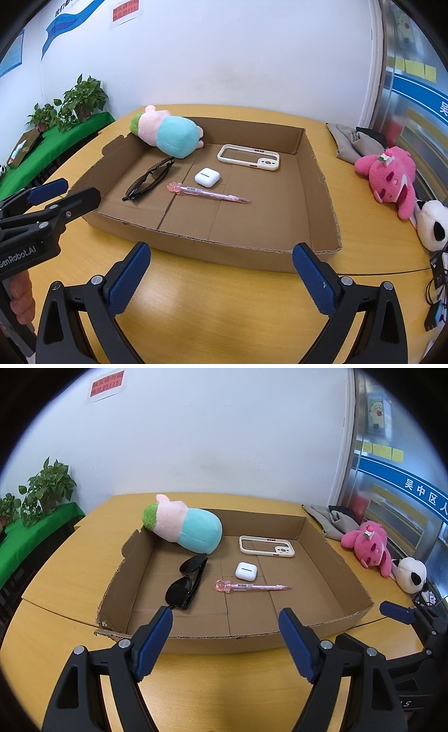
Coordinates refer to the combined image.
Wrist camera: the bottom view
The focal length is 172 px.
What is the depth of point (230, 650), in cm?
20.6
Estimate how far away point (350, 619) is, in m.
0.210
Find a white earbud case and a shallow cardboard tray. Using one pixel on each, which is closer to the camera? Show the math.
White earbud case: pixel (246, 570), depth ~ 34.7 cm
Shallow cardboard tray: pixel (350, 575), depth ~ 28.3 cm
Comparison: 28.3 < 34.7
Closer to the camera: shallow cardboard tray
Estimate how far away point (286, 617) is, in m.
0.101
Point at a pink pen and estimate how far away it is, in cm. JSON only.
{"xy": [252, 586], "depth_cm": 32.4}
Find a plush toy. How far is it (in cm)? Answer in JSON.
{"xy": [185, 527], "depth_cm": 34.0}
